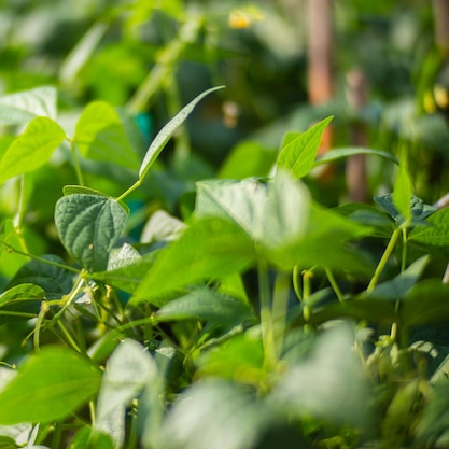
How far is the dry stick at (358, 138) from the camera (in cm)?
214.4
